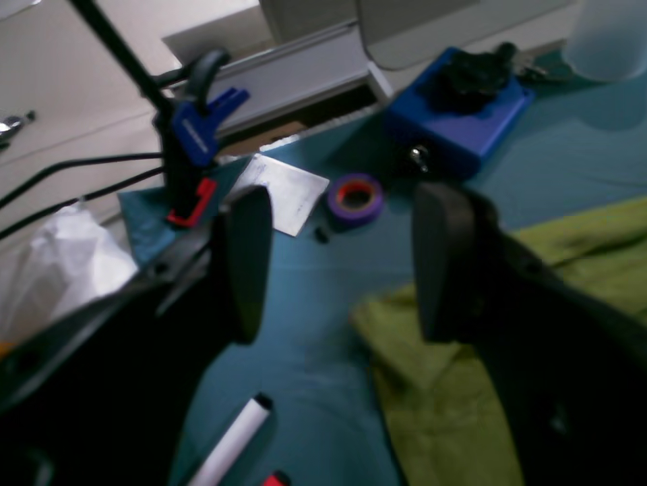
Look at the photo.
I need the actual distance from the surface at x=63, y=131 to the surface at x=227, y=35, not the on-screen one. Report lengths in millimeters. Number only.
Answer: 264
How far from the camera would you say the surface at x=614, y=40 is, in millimeters? Number only.
Answer: 320
How far is it from the surface at x=381, y=302 over to the surface at x=199, y=65, in millimeters? Number only.
Answer: 310
What is the depth value of the surface at x=577, y=107, in millimeters? Number only.
Answer: 344
